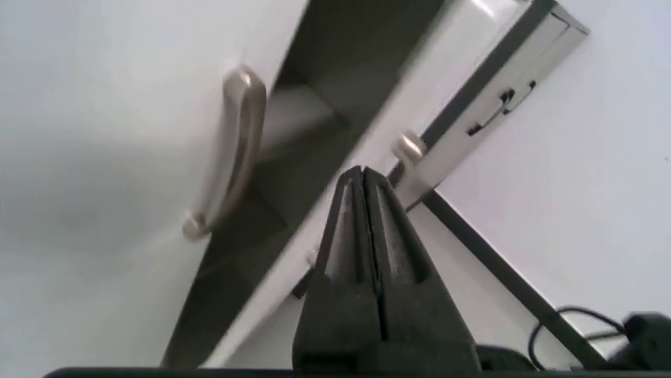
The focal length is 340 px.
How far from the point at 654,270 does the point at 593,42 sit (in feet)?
2.100

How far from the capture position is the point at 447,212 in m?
1.255

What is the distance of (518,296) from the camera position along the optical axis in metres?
1.224

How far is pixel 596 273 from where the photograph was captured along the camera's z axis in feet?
3.418

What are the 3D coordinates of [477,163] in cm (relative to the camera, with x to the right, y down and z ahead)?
(47.0, -9.9, 111.3)

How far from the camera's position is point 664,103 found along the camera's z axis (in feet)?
2.687

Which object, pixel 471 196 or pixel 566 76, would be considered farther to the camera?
pixel 471 196

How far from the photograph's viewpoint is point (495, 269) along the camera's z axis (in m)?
1.235

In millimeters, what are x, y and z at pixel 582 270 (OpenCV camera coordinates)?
(784, 241, 1063)

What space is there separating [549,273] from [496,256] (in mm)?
169

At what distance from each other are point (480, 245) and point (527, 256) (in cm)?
15.3

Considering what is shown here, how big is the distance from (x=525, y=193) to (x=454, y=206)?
23.4 cm

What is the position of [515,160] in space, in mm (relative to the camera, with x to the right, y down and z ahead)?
(568, -105, 1061)

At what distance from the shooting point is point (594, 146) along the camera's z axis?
928 millimetres

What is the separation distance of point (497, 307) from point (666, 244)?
48.8 cm

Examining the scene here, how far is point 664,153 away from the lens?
85.2 cm

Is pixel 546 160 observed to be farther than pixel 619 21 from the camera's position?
Yes

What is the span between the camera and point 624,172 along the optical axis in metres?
0.912

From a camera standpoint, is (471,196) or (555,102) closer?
(555,102)

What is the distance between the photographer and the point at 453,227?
4.157 feet

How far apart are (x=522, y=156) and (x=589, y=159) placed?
169 millimetres
